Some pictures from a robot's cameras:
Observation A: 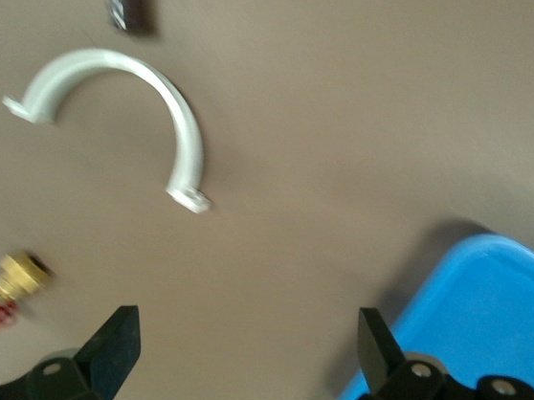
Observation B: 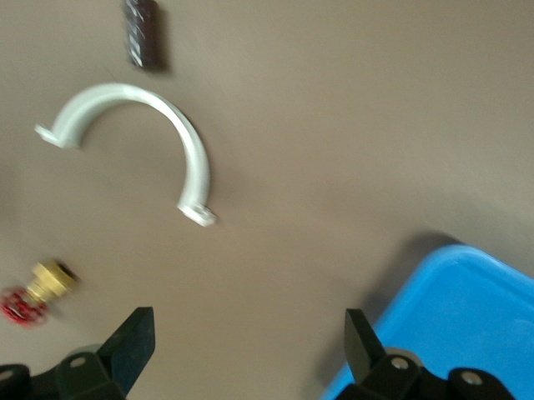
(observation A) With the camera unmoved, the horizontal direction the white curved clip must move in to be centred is right.
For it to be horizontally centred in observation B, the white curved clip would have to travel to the right.
